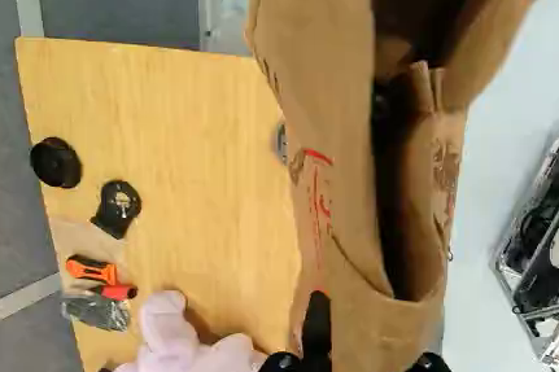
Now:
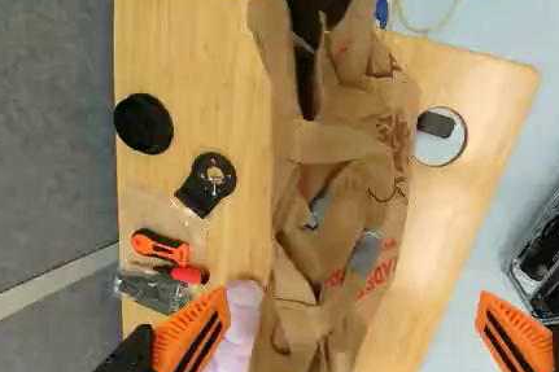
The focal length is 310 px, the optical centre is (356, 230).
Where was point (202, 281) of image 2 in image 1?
[130, 296]
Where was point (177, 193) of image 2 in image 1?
[92, 220]
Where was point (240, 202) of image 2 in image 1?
[149, 221]
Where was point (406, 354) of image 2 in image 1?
hidden
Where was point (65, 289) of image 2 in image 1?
[14, 315]
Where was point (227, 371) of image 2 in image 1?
out of view
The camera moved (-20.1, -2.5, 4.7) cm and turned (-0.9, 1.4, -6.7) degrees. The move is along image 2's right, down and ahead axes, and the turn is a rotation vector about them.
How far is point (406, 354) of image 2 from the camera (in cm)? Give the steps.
In image 1: hidden, so can't triangulate
Estimated depth ≈ 55.4 cm
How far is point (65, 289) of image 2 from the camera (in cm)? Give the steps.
In image 1: (14, 315)
Lens distortion: too large to triangulate
Estimated depth ≈ 53.5 cm
